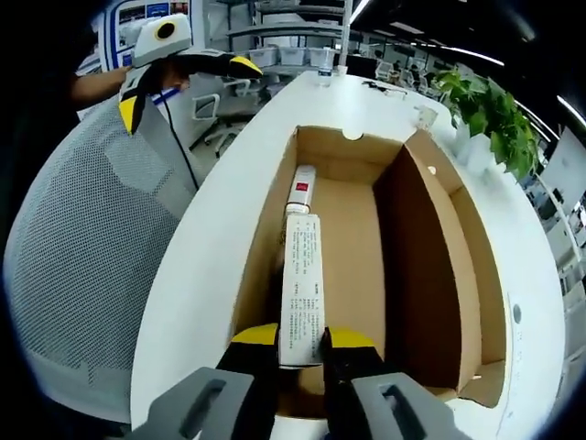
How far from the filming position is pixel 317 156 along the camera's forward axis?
0.26 meters

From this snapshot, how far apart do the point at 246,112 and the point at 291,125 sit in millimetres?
1351

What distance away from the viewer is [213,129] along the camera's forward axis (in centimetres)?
178.0

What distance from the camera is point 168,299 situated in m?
0.18

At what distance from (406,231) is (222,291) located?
217 millimetres

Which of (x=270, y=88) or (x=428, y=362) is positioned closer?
(x=428, y=362)

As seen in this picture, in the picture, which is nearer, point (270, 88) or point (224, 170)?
point (224, 170)

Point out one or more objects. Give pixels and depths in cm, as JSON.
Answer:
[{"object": "red label", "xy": [302, 188], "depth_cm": 24.0}, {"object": "long white printed packet", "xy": [302, 284], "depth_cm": 12.3}]

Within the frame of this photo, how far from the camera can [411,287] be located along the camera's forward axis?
168mm

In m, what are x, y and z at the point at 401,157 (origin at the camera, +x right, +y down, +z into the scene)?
(0.136, -0.107, 0.224)

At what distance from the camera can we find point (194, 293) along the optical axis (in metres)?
0.19

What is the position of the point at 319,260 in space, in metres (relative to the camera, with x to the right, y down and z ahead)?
(0.012, 0.018, 0.135)

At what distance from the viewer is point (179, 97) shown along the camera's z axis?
1.14 m

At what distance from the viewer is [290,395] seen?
135mm

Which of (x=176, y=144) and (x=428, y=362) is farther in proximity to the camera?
(x=176, y=144)

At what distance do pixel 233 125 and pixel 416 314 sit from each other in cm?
211.8

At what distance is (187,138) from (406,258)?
6.889ft

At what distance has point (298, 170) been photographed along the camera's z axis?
10.22 inches
